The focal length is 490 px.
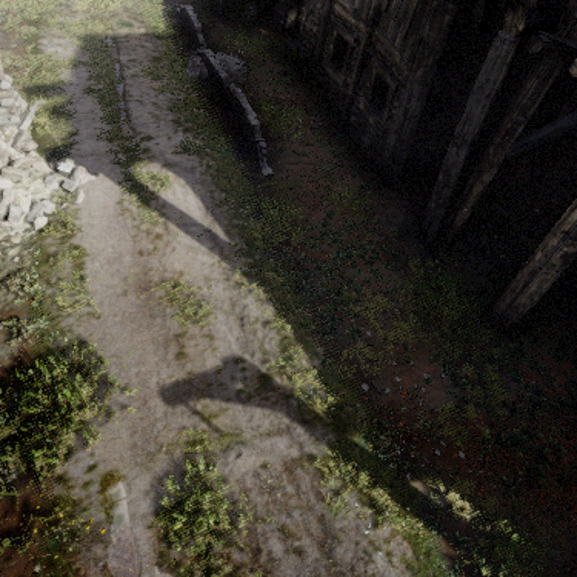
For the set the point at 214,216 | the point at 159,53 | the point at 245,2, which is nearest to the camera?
the point at 214,216

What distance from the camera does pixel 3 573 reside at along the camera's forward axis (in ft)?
21.8

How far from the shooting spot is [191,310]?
9.35m

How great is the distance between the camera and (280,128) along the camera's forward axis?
13.3 m

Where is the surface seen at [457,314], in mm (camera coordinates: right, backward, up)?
(3261, -9975, -428)

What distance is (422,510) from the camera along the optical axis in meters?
8.06

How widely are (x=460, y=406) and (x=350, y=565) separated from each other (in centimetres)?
338

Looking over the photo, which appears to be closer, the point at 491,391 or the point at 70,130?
the point at 491,391

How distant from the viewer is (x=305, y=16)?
1528cm

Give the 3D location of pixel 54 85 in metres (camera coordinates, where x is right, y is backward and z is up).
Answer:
(-6.61, -12.84, 5.74)

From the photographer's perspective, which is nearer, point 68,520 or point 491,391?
point 68,520

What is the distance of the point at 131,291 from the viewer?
9.37 metres

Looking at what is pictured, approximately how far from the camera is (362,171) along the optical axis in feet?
42.9

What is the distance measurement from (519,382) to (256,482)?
525cm

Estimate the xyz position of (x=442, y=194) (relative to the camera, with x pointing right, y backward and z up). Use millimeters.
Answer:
(3329, -10759, 2106)

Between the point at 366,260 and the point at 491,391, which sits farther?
the point at 366,260

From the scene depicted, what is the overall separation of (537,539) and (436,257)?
5.55 metres

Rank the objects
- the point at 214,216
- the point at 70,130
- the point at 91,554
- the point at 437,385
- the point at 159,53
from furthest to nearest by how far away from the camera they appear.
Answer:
the point at 159,53 → the point at 70,130 → the point at 214,216 → the point at 437,385 → the point at 91,554

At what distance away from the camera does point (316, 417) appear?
27.9 ft

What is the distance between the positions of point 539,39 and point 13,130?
11.7m

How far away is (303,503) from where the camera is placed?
302 inches

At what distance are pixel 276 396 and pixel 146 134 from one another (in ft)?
25.5

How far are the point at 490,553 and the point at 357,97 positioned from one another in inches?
416
